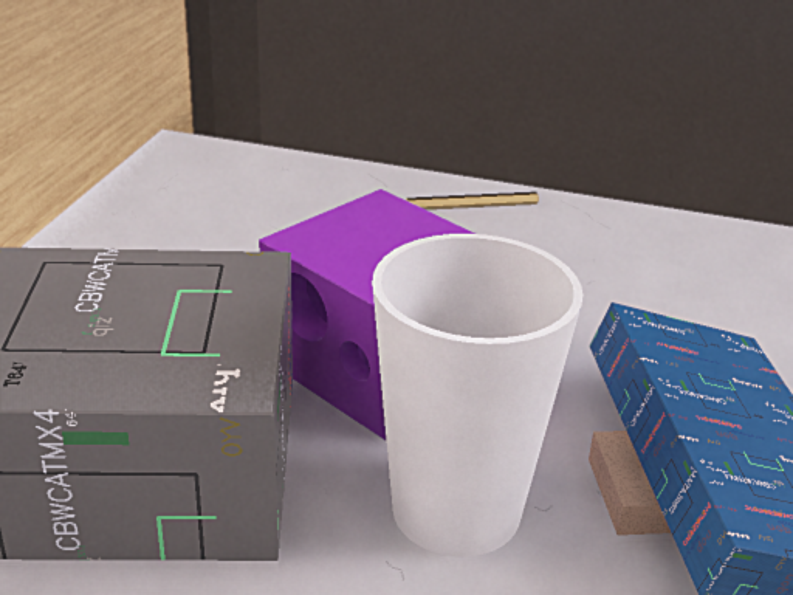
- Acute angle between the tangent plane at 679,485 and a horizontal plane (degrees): 73
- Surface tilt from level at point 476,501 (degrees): 84
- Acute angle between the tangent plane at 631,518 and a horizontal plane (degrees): 90
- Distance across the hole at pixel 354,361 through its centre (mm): 19
